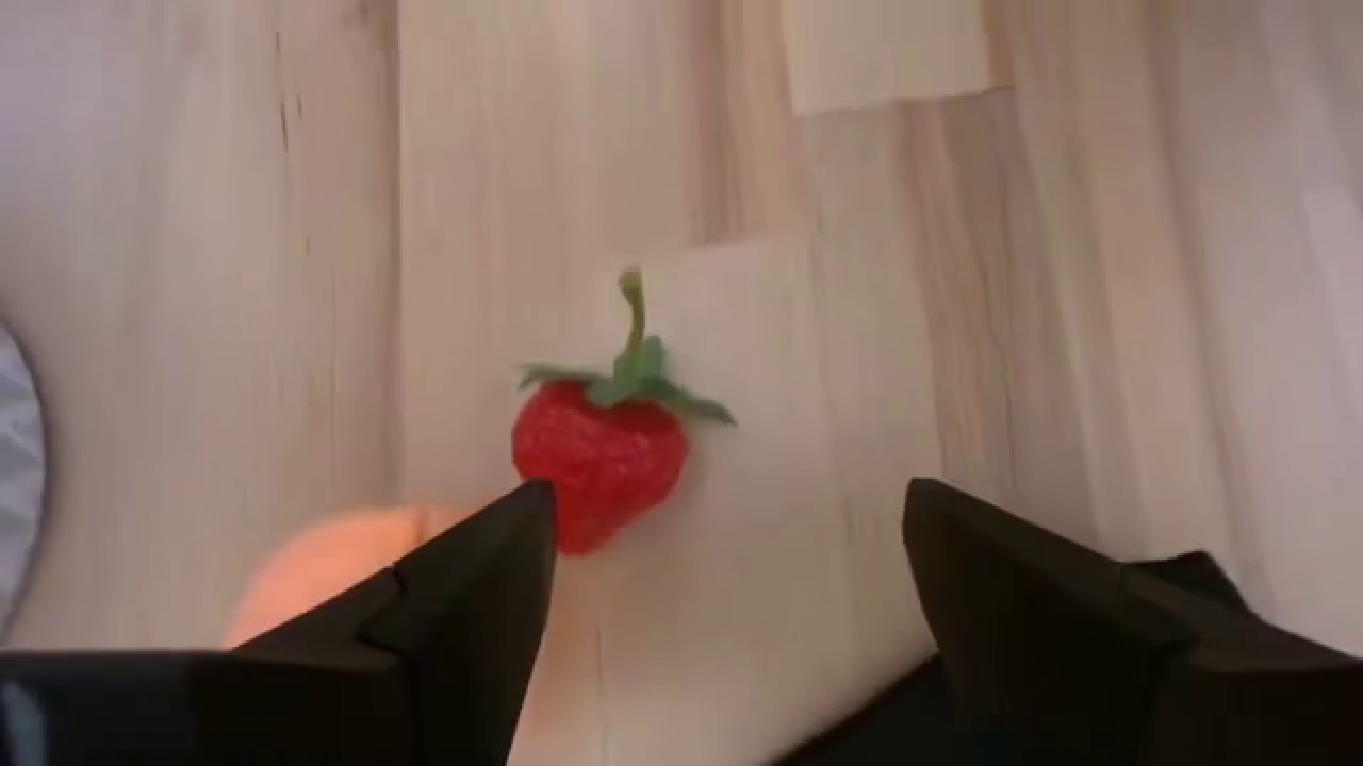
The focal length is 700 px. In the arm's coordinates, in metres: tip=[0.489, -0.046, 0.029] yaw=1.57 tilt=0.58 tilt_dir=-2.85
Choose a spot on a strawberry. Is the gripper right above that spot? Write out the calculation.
Strawberry: at (599, 435)
Going straight down, the gripper lands at: (758, 508)
Error right in the image ≈ -0.027 m
Error up in the image ≈ 0.013 m
Image right, in the arm's axes = (cos(yaw), sin(yaw)) = (cos(1.57), sin(1.57)) = (0.001, 1.000)
Image up, in the arm's axes = (-sin(yaw), cos(yaw)) = (-1.000, 0.001)
Move = error right * image right + error up * image up = -0.027 * (0.001, 1.000) + 0.013 * (-1.000, 0.001) = (-0.013, -0.027) m
Target = tip + move = (0.489, -0.046) + (-0.013, -0.027) = (0.476, -0.073) m
Length of the move = sqrt((-0.013)^2 + (-0.027)^2) = 0.030 m
Lined up (within 0.02 m)? 0.030 >= 0.02, so no
